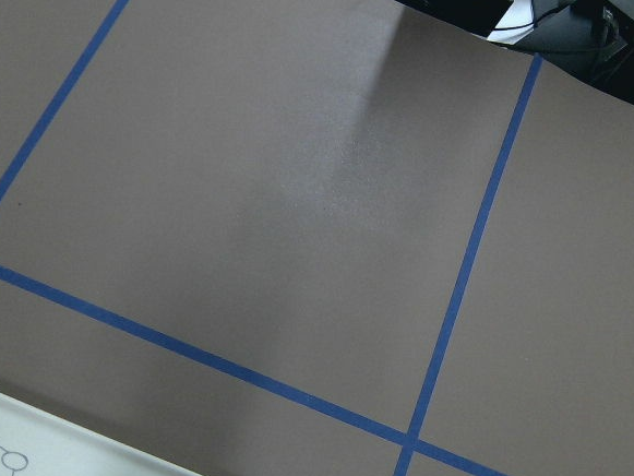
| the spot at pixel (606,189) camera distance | 50.3 centimetres |
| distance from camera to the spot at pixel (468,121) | 50.0 centimetres |
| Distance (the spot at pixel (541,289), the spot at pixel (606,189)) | 13.0 centimetres |
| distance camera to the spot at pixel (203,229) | 44.0 centimetres |
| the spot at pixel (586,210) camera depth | 49.4 centimetres |
